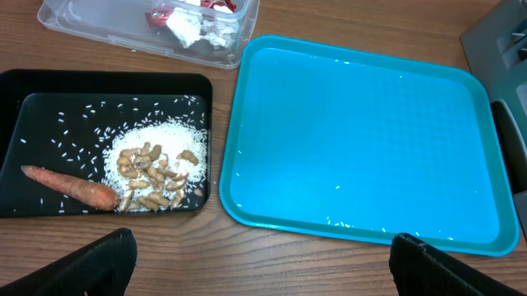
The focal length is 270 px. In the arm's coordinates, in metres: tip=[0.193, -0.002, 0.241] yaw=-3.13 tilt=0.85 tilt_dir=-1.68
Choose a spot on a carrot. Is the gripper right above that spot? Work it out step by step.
Carrot: pixel (71, 185)
Spot straight below the gripper: (236, 251)
Error right in the image ~ -0.195 m
Error up in the image ~ 0.069 m
Image right, in the arm's axes = (cos(yaw), sin(yaw)) = (cos(-3.13), sin(-3.13)) = (-1.000, -0.012)
Image up, in the arm's axes = (-sin(yaw), cos(yaw)) = (0.012, -1.000)
Move = error right * image right + error up * image up = -0.195 * (-1.000, -0.012) + 0.069 * (0.012, -1.000) = (0.196, -0.067) m
New position = tip + move = (0.193, -0.002) + (0.196, -0.067) = (0.389, -0.069) m
Distance to move = sqrt(0.196**2 + (-0.067)**2) = 0.207 m
Lined up (within 0.02 m)? 0.207 >= 0.02, so no
